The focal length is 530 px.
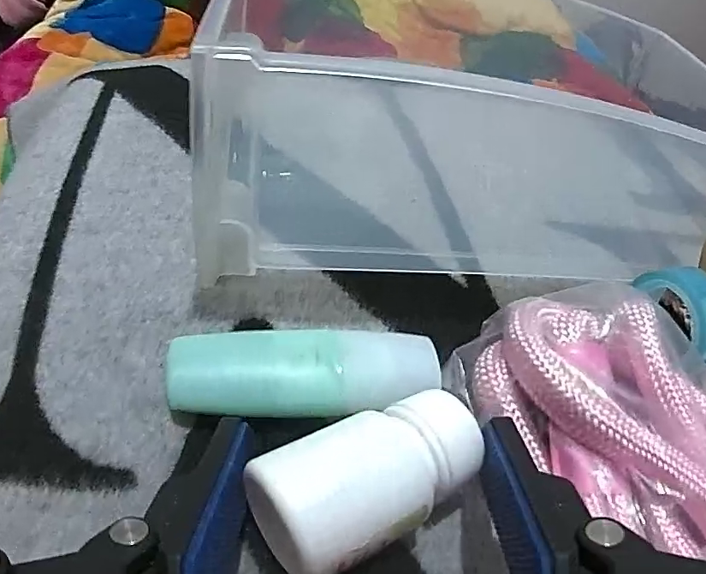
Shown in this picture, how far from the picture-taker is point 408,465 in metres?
0.10

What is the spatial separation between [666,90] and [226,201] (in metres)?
0.28

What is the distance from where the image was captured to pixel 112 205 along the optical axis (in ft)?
0.57

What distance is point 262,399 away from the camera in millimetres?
125

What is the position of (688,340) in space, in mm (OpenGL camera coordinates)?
(105, -16, -140)

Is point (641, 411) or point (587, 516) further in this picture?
point (641, 411)

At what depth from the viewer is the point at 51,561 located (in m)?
0.07

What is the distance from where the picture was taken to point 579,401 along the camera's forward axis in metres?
0.12

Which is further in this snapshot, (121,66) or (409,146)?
(121,66)

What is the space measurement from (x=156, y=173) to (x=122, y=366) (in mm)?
87

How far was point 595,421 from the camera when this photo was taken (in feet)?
0.38

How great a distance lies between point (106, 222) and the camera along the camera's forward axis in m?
0.17

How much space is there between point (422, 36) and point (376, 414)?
222mm

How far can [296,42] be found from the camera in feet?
0.83

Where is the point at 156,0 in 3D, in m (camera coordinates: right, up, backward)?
(-0.246, 0.355, -0.550)

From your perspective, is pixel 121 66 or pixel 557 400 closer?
pixel 557 400

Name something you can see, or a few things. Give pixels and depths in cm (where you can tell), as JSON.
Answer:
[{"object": "white bottle", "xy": [359, 490], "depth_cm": 9.5}, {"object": "mint green bottle", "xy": [282, 374], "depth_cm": 12.8}, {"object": "clear plastic bin", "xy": [454, 146]}, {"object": "bagged pink rope", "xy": [625, 421]}, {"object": "colourful blanket", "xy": [164, 1], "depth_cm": 55.6}]

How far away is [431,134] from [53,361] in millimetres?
120
